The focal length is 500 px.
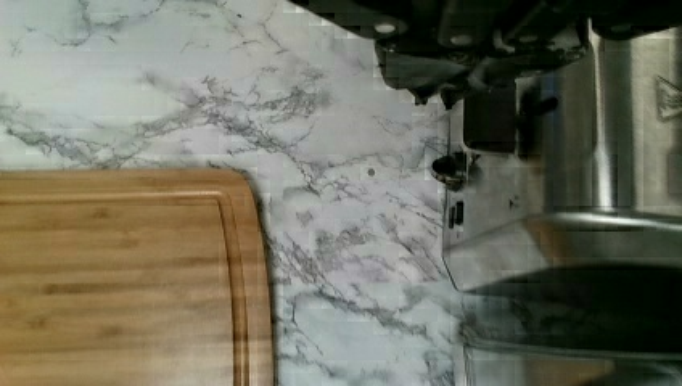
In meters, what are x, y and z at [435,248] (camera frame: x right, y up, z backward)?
(0.068, -0.047, -0.389)

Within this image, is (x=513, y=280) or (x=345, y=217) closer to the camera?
(x=513, y=280)

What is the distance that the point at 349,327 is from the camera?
0.366 meters

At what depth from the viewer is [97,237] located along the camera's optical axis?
34.8 centimetres

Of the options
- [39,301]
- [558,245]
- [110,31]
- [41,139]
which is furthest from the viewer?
[110,31]

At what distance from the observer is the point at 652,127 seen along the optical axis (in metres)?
0.220

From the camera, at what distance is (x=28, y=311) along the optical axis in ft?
1.088

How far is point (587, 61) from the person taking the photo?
0.231m

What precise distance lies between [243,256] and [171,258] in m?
0.050

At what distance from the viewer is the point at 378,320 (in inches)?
14.55

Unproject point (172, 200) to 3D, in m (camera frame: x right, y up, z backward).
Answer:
(-0.127, -0.009, -0.359)

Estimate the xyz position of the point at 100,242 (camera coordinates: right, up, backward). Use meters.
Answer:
(-0.173, -0.038, -0.347)

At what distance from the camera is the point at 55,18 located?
40.7cm

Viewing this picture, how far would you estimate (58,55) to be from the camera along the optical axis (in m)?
0.399

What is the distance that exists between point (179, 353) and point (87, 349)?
0.194 feet

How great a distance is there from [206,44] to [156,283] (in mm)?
198

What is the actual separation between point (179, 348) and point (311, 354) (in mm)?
91

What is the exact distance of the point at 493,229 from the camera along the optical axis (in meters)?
0.276

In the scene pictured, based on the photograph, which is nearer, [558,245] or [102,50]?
[558,245]

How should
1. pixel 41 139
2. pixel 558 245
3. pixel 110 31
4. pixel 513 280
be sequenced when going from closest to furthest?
1. pixel 558 245
2. pixel 513 280
3. pixel 41 139
4. pixel 110 31

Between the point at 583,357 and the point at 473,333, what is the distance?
16.0 centimetres

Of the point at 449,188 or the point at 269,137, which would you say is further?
the point at 269,137

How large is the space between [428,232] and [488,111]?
0.525 ft
